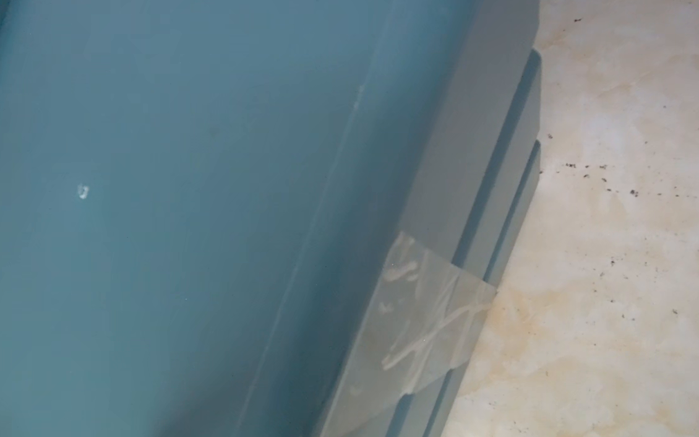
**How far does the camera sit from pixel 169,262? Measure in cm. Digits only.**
10.3

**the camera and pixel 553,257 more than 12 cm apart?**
yep

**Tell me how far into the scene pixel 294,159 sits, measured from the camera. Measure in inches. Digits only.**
3.7

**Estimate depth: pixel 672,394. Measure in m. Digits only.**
0.230

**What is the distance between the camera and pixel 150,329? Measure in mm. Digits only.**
102

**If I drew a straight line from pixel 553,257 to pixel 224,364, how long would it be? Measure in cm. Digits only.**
23.9

